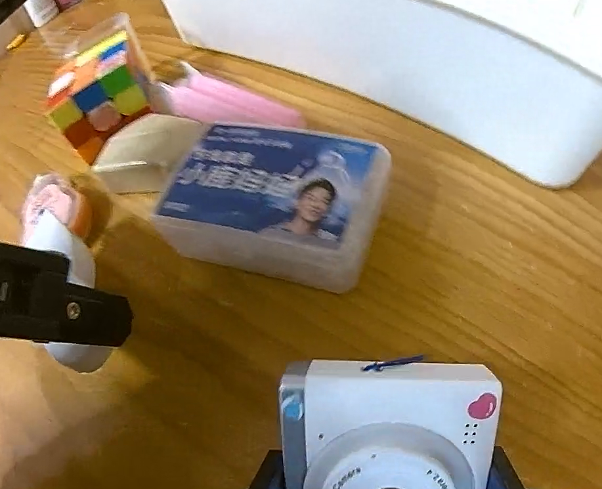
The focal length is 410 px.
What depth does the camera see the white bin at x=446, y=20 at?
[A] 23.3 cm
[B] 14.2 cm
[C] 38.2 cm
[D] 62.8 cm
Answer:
[B] 14.2 cm
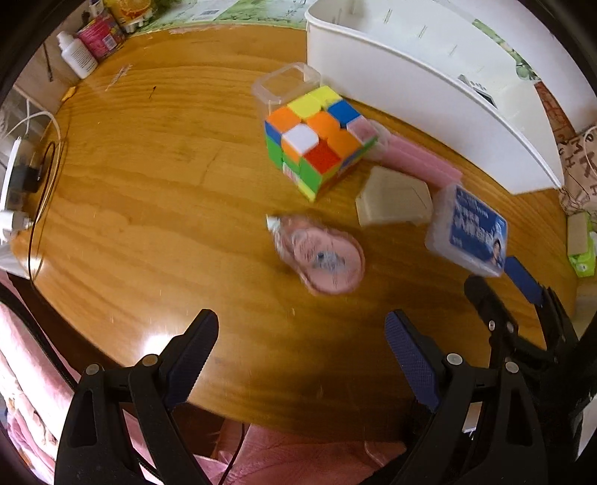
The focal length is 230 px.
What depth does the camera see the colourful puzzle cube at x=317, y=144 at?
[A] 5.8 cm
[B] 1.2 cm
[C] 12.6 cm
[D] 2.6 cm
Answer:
[C] 12.6 cm
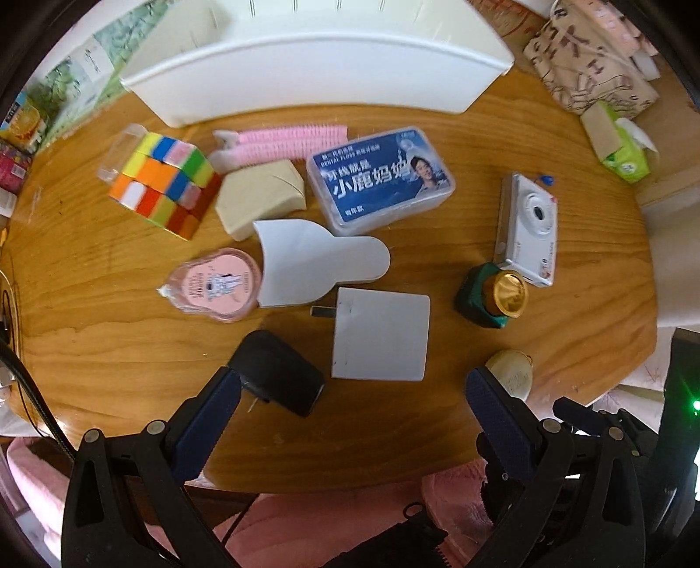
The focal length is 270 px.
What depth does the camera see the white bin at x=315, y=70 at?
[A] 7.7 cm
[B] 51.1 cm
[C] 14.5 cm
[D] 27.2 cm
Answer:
[C] 14.5 cm
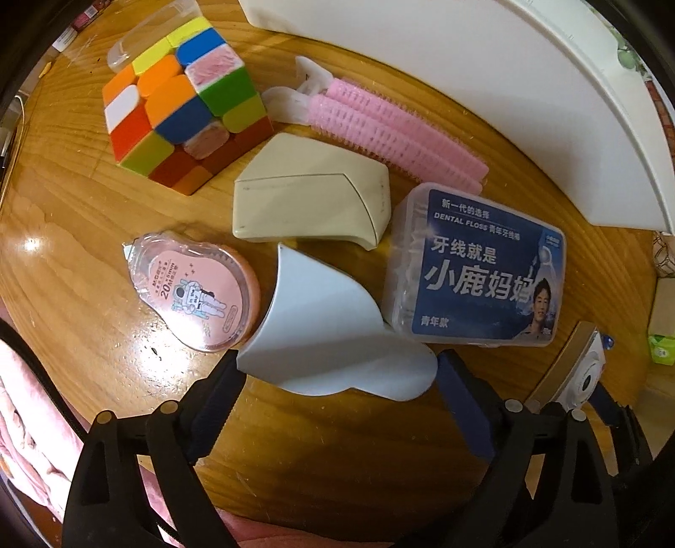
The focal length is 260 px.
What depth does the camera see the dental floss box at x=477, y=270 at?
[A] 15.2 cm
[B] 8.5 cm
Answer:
[B] 8.5 cm
